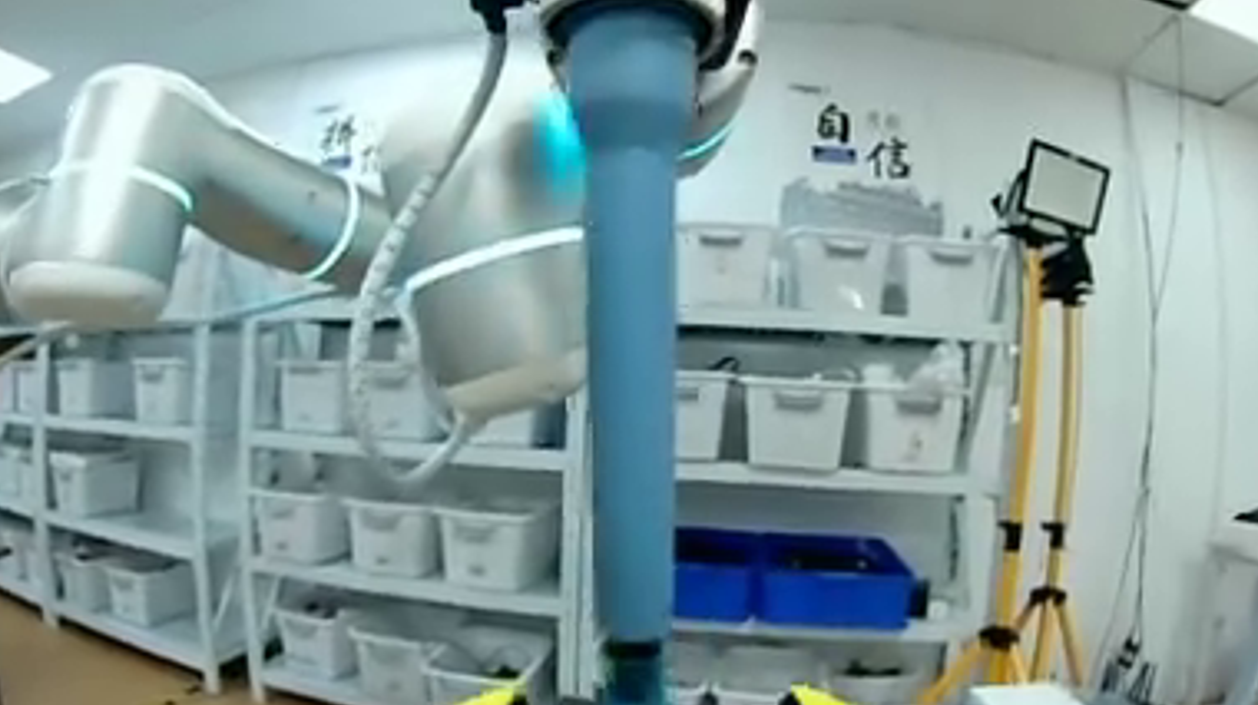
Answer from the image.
The real width of the white box at <796, 415> is roughly 0.25 metres.
